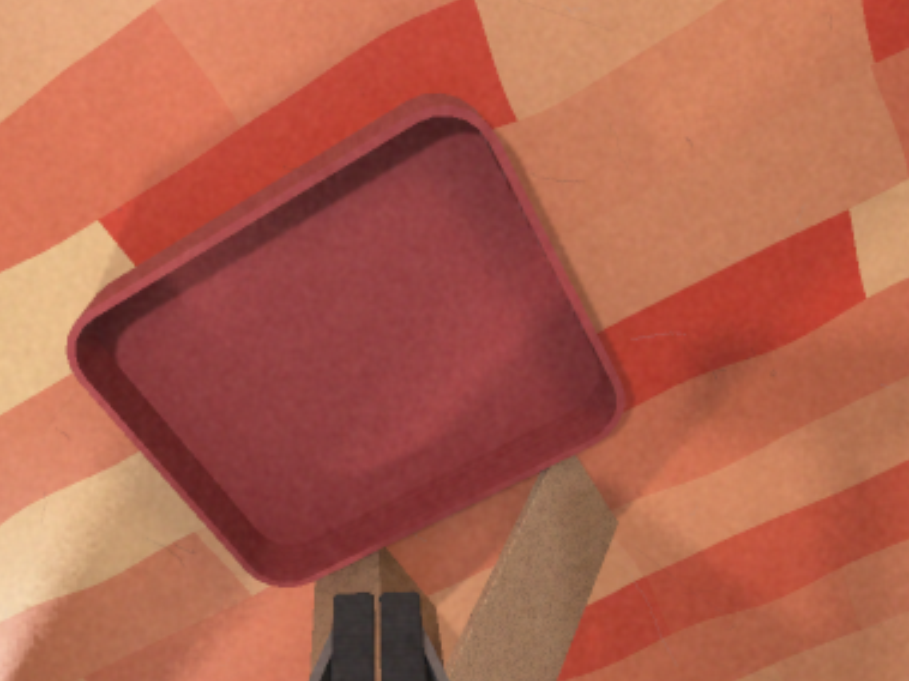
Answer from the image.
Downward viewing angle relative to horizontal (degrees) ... 64
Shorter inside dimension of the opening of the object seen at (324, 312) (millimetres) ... 140
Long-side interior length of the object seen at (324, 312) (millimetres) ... 165
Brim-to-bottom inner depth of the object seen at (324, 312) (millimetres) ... 25
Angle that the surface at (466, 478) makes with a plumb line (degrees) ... 1
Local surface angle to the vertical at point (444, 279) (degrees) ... 90
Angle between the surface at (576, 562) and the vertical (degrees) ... 37
